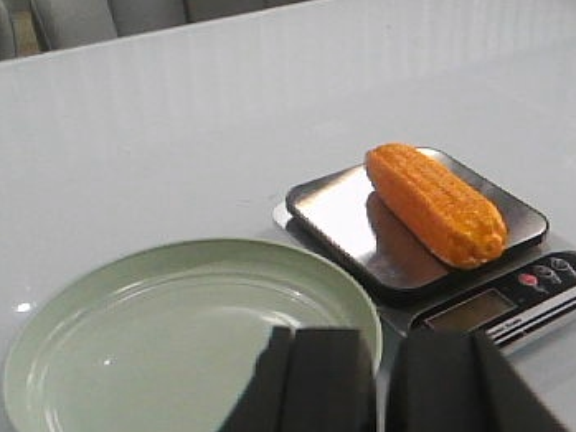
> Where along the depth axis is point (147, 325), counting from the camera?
about 19.5 inches
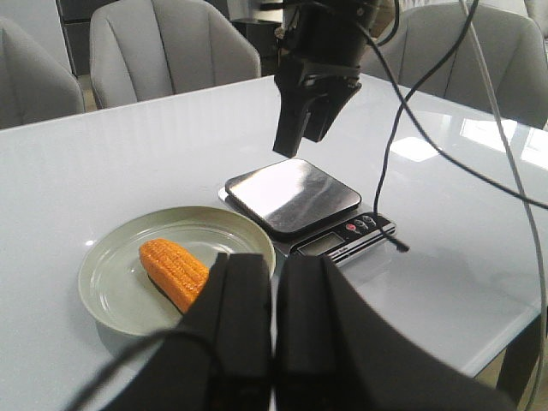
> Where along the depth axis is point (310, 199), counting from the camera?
about 20.7 inches
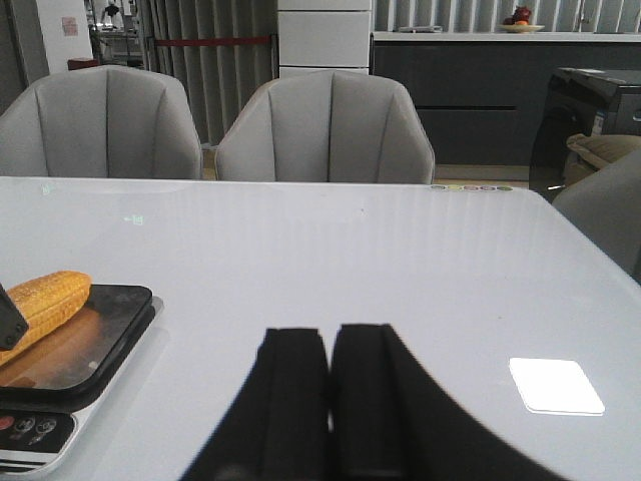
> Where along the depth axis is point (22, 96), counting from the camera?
about 44.6 inches
